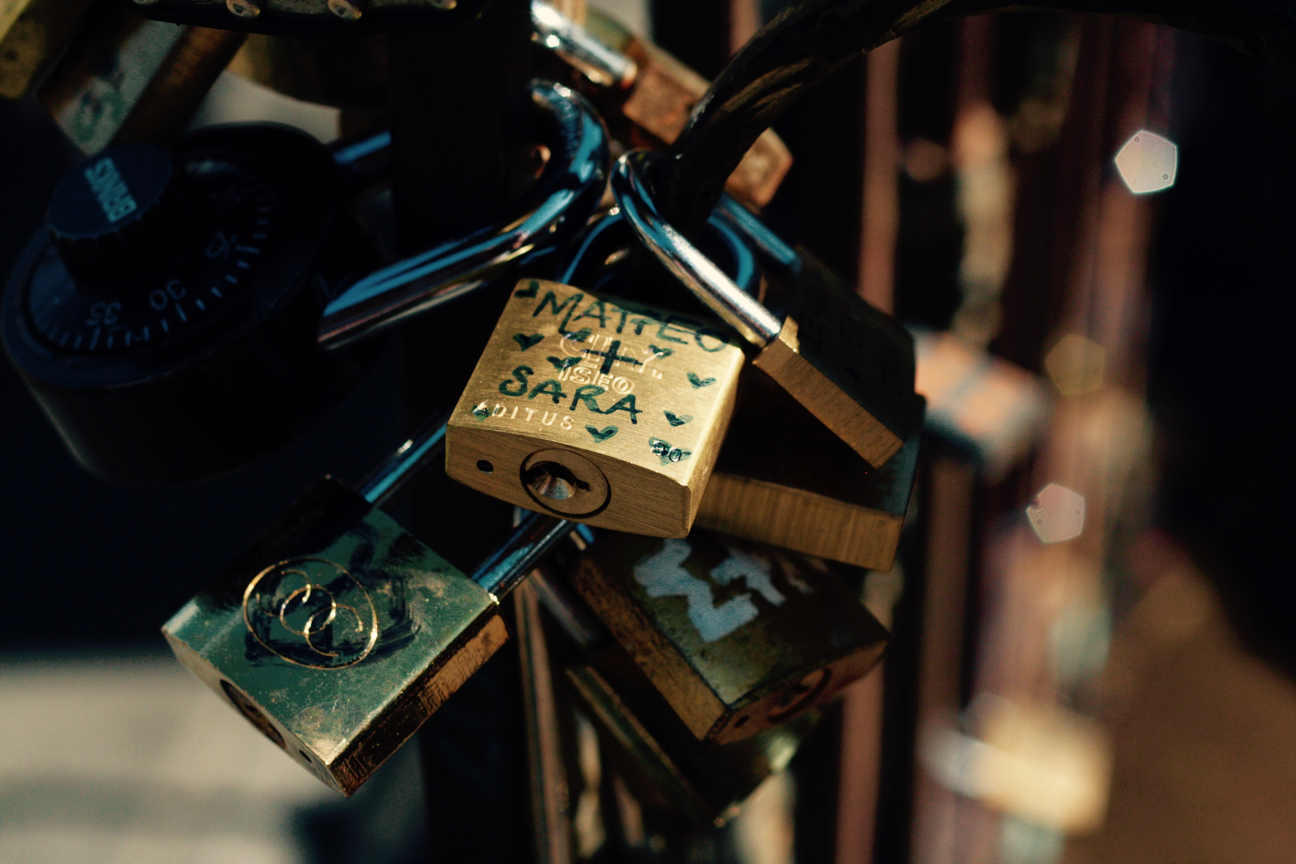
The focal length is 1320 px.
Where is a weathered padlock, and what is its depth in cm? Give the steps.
Pixel: (348, 621)
Opposite edges: (221, 694), (559, 519)
Size in the image = sqrt((559 - 221)^2 + (694 - 519)^2) = 381 px
Physical size ≈ 5.6 cm
Depth = focal length * physical size / size in the image = 1320 * 5.6 / 381 = 19.4 cm
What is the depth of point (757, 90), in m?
0.180
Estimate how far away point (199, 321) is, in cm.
20.5
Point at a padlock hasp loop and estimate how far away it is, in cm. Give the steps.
Pixel: (486, 241)
Opposite edges: (323, 347), (605, 137)
Size in the image = sqrt((605 - 323)^2 + (347 - 137)^2) = 352 px
Physical size ≈ 5.3 cm
Depth = focal length * physical size / size in the image = 1320 * 5.3 / 352 = 19.9 cm
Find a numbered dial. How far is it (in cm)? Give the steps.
Pixel: (165, 285)
Opposite edges: (33, 324), (279, 197)
Size in the image = sqrt((279 - 33)^2 + (324 - 197)^2) = 277 px
Physical size ≈ 4.4 cm
Depth = focal length * physical size / size in the image = 1320 * 4.4 / 277 = 21.0 cm
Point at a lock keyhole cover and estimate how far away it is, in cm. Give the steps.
Pixel: (565, 483)
Opposite edges: (523, 464), (609, 500)
Size in the image = sqrt((609 - 523)^2 + (500 - 464)^2) = 93 px
Physical size ≈ 1.3 cm
Depth = focal length * physical size / size in the image = 1320 * 1.3 / 93 = 18.5 cm
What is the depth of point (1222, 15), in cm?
15.7
